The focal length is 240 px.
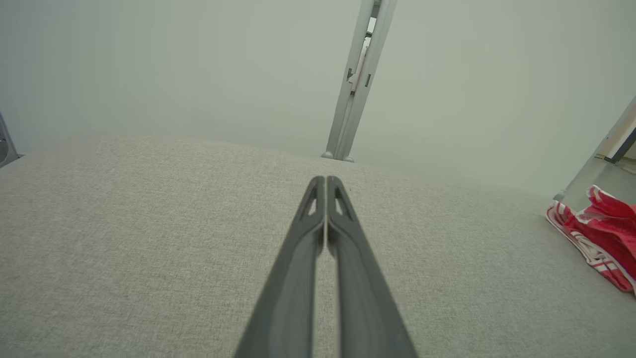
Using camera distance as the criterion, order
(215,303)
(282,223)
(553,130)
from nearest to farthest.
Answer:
(215,303) < (282,223) < (553,130)

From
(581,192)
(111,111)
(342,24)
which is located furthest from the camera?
(581,192)

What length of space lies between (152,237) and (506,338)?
350 millimetres

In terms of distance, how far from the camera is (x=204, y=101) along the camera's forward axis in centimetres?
68.8

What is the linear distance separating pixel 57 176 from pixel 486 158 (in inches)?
42.04

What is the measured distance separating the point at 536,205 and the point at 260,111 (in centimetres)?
71.5

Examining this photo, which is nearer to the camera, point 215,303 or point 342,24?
point 215,303

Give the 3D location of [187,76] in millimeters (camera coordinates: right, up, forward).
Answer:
(-354, 257, 652)

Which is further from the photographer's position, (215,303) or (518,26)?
(518,26)

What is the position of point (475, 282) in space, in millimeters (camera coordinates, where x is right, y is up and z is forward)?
(178, -125, 266)

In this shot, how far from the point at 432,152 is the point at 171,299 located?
2.686ft

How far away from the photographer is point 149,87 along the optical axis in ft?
2.154

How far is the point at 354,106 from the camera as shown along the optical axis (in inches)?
28.33

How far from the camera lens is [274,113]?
0.721 m

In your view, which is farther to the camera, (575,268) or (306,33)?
(306,33)

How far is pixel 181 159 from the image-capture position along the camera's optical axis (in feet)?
1.171

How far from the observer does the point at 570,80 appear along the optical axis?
71.9cm

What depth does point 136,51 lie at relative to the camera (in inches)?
24.05

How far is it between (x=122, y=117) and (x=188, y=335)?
0.755m

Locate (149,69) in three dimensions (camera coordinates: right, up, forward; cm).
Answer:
(-44.9, 27.0, 63.4)

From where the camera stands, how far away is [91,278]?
0.186 metres

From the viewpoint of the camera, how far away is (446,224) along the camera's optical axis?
34.6 cm

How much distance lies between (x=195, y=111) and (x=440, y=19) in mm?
713
